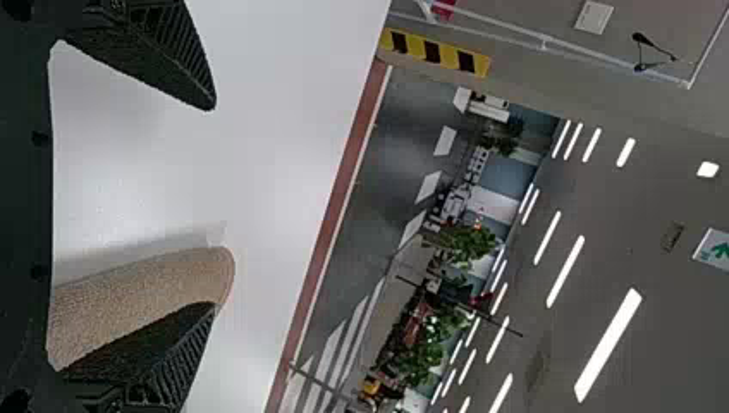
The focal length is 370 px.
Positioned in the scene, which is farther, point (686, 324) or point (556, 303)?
point (556, 303)

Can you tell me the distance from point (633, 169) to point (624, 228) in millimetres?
993

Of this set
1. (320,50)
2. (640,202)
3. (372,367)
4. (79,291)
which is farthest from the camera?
(372,367)

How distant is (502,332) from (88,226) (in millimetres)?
8757

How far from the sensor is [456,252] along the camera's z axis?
8854 millimetres

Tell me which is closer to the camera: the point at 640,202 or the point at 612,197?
the point at 640,202

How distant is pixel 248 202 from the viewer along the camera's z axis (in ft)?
1.213

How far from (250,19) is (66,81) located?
0.139 m

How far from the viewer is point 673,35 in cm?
159.1

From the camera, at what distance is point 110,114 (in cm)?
21.2

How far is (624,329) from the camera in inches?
135.03

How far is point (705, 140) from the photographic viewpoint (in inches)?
67.47

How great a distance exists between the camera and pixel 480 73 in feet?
6.247

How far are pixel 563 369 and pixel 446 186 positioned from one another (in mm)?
6124

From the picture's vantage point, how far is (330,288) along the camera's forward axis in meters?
3.974

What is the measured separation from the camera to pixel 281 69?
33.7 cm

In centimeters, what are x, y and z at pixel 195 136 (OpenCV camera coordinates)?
(-12.6, -5.1, 27.5)

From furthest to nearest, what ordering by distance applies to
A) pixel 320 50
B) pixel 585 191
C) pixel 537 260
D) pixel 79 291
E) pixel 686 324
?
pixel 537 260 > pixel 585 191 > pixel 686 324 > pixel 320 50 > pixel 79 291

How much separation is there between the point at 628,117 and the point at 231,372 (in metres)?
2.032

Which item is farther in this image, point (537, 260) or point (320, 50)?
point (537, 260)

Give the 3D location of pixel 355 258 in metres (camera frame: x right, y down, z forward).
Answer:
(-0.114, 0.637, 4.403)

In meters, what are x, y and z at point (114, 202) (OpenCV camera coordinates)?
(-0.159, -0.002, 0.235)

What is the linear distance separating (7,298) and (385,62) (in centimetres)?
282.1
